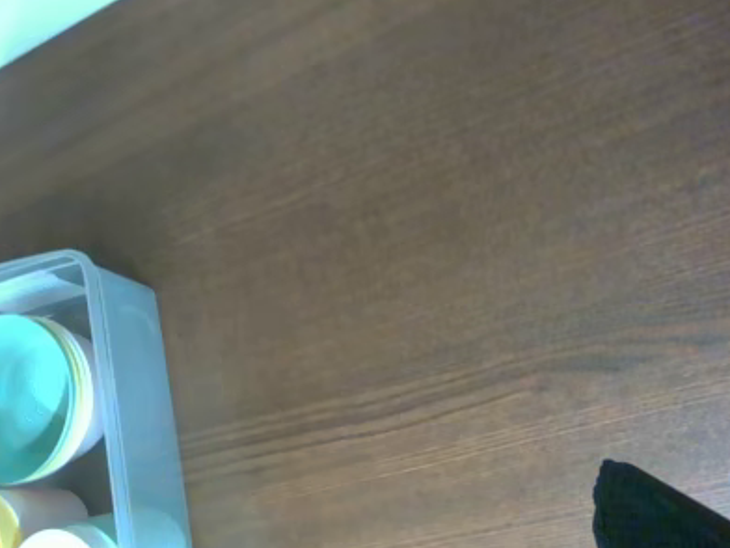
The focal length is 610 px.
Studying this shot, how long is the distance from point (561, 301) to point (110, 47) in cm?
42.4

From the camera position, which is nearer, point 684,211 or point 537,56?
point 684,211

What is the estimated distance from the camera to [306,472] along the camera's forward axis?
411mm

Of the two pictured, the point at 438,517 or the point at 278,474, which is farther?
the point at 278,474

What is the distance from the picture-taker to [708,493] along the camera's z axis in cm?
36.2

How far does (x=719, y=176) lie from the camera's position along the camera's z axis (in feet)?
1.277

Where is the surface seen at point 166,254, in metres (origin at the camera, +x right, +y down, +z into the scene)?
(-0.158, -0.016, 0.463)

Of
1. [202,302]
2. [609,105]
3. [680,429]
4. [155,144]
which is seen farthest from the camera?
[155,144]

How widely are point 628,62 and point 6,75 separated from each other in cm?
52.5

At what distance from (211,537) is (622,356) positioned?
0.974 ft

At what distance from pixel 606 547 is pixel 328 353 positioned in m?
0.330

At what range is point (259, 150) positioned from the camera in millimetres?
460

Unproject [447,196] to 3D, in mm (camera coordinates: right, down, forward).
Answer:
(54, -52, 422)

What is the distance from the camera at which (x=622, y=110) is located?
407 mm

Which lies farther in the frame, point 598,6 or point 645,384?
point 598,6

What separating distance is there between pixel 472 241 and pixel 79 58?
38.5cm

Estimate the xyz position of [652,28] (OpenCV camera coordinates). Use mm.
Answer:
(179, -155, 412)

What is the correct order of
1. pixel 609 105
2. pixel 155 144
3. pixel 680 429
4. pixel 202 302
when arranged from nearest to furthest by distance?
1. pixel 680 429
2. pixel 609 105
3. pixel 202 302
4. pixel 155 144

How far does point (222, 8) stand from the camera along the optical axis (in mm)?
490

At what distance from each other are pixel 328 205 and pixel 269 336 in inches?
4.09

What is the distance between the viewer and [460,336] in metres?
0.405

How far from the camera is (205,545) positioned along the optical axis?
0.417 m

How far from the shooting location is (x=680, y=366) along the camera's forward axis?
37.6cm
